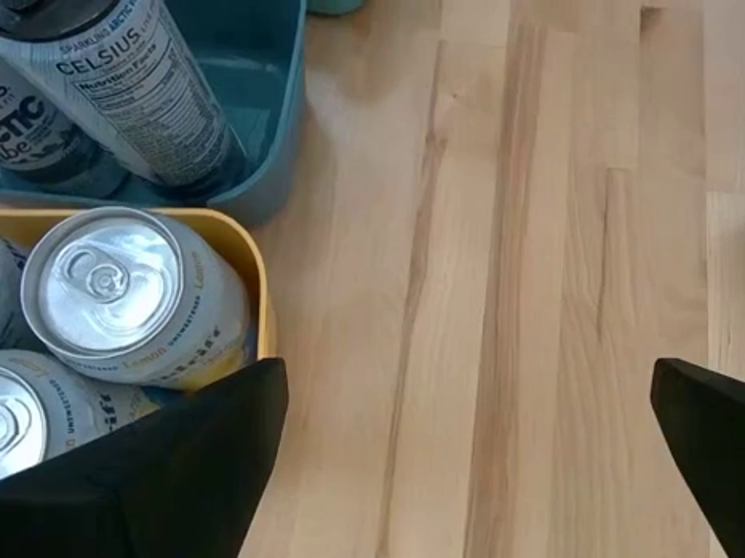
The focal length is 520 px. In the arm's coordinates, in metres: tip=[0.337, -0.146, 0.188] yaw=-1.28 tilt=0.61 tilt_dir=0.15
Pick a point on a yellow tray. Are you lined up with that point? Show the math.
Yellow tray: pixel (18, 224)
Spot straight below the gripper: (418, 412)
Gap right in the image ~ -0.181 m
Gap up in the image ~ 0.077 m
Image right, in the arm's axes = (cos(yaw), sin(yaw)) = (cos(-1.28), sin(-1.28)) = (0.287, -0.958)
Image up, in the arm's axes = (-sin(yaw), cos(yaw)) = (0.958, 0.287)
Move = gap right * image right + gap up * image up = -0.181 * (0.287, -0.958) + 0.077 * (0.958, 0.287) = (0.022, 0.195) m
New position = tip + move = (0.337, -0.146) + (0.022, 0.195) = (0.359, 0.049) m
Length of the move = sqrt(0.022**2 + 0.195**2) = 0.196 m
Lined up (within 0.02 m)? 0.196 >= 0.02, so no
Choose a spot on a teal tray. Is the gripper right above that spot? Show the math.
Teal tray: pixel (242, 32)
Spot straight below the gripper: (418, 412)
Gap right in the image ~ -0.111 m
Gap up in the image ~ 0.224 m
Image right, in the arm's axes = (cos(yaw), sin(yaw)) = (cos(-1.28), sin(-1.28)) = (0.287, -0.958)
Image up, in the arm's axes = (-sin(yaw), cos(yaw)) = (0.958, 0.287)
Move = gap right * image right + gap up * image up = -0.111 * (0.287, -0.958) + 0.224 * (0.958, 0.287) = (0.183, 0.171) m
New position = tip + move = (0.337, -0.146) + (0.183, 0.171) = (0.520, 0.025) m
Length of the move = sqrt(0.183**2 + 0.171**2) = 0.250 m
Lined up (within 0.02 m)? 0.250 >= 0.02, so no
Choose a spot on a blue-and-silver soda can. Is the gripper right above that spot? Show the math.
Blue-and-silver soda can: pixel (99, 50)
Spot straight below the gripper: (418, 412)
Gap right in the image ~ -0.117 m
Gap up in the image ~ 0.113 m
Image right, in the arm's axes = (cos(yaw), sin(yaw)) = (cos(-1.28), sin(-1.28)) = (0.287, -0.958)
Image up, in the arm's axes = (-sin(yaw), cos(yaw)) = (0.958, 0.287)
Move = gap right * image right + gap up * image up = -0.117 * (0.287, -0.958) + 0.113 * (0.958, 0.287) = (0.075, 0.145) m
New position = tip + move = (0.337, -0.146) + (0.075, 0.145) = (0.412, -0.001) m
Length of the move = sqrt(0.075**2 + 0.145**2) = 0.163 m
Lined up (within 0.02 m)? 0.163 >= 0.02, so no
